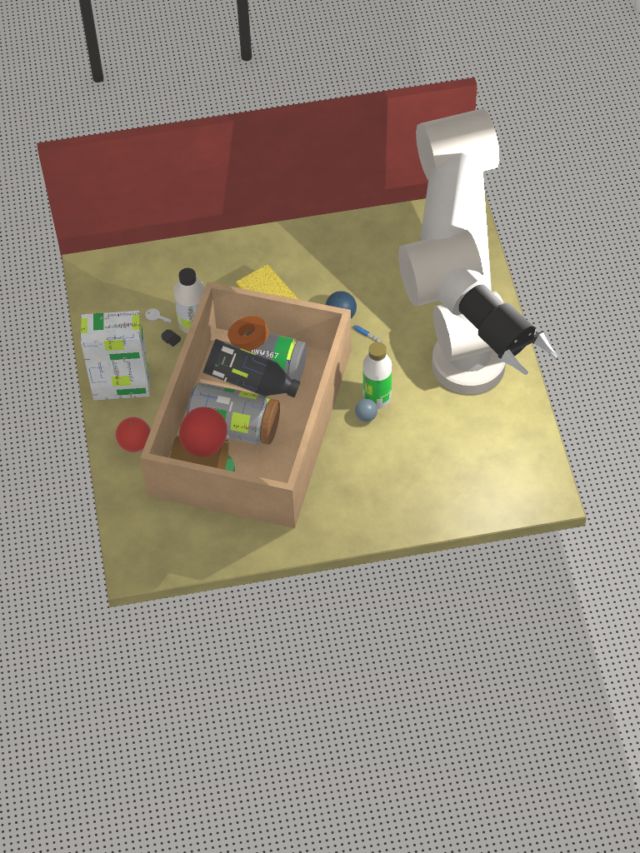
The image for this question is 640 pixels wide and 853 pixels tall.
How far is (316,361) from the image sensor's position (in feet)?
10.59

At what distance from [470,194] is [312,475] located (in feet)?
1.86

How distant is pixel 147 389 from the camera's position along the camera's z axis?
10.426ft

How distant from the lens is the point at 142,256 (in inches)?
132.89

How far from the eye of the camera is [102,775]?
3538 mm

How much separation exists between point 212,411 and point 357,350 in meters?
0.37

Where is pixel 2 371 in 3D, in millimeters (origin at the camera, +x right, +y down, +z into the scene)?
(-716, -125, 4086)

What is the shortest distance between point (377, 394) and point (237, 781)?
0.88 meters

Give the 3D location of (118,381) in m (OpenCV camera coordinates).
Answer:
(-0.350, -0.079, 3.152)

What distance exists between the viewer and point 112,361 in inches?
122.20

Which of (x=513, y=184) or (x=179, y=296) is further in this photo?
(x=513, y=184)

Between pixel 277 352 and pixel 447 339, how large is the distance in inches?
11.70

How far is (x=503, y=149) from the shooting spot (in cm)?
442.6

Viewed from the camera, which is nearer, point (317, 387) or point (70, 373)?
point (317, 387)

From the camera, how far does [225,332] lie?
3268mm

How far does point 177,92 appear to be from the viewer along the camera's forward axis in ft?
14.95

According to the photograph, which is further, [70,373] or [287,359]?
[70,373]
